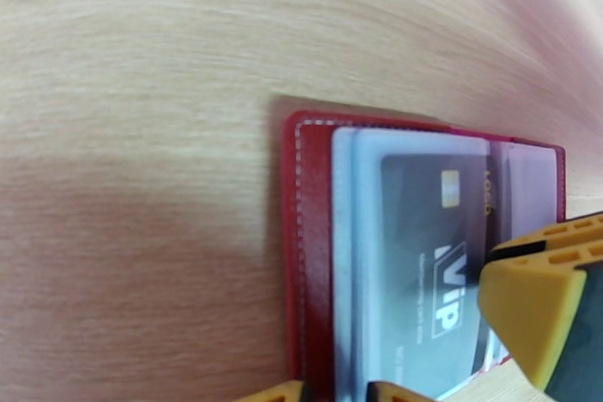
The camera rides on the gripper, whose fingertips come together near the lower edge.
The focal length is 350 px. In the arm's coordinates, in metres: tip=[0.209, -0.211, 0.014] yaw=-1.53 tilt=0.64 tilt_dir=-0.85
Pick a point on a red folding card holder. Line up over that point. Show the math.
Red folding card holder: pixel (300, 238)
Going straight down, the gripper lands at: (337, 390)
Offset right in the picture ≈ -0.010 m
Offset up in the picture ≈ 0.044 m
Picture right, in the arm's axes = (cos(yaw), sin(yaw)) = (cos(-1.53), sin(-1.53)) = (0.041, -0.999)
Picture up, in the arm's axes = (-sin(yaw), cos(yaw)) = (0.999, 0.041)
Move = offset right × picture right + offset up × picture up = -0.010 × (0.041, -0.999) + 0.044 × (0.999, 0.041) = (0.044, 0.012) m
Goal = tip + move = (0.209, -0.211) + (0.044, 0.012) = (0.253, -0.199) m
Distance to move = √(0.044² + 0.012²) = 0.046 m
Lined up already (within 0.02 m)? 0.046 ≥ 0.02, so no
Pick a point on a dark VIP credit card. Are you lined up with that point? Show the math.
Dark VIP credit card: pixel (428, 270)
Going straight down, the gripper lands at: (337, 390)
Offset right in the picture ≈ 0.028 m
Offset up in the picture ≈ 0.033 m
Picture right, in the arm's axes = (cos(yaw), sin(yaw)) = (cos(-1.53), sin(-1.53)) = (0.041, -0.999)
Picture up, in the arm's axes = (-sin(yaw), cos(yaw)) = (0.999, 0.041)
Move = offset right × picture right + offset up × picture up = 0.028 × (0.041, -0.999) + 0.033 × (0.999, 0.041) = (0.034, -0.027) m
Goal = tip + move = (0.209, -0.211) + (0.034, -0.027) = (0.243, -0.238) m
Distance to move = √(0.034² + (-0.027)²) = 0.043 m
Lined up (within 0.02 m)? 0.043 ≥ 0.02, so no
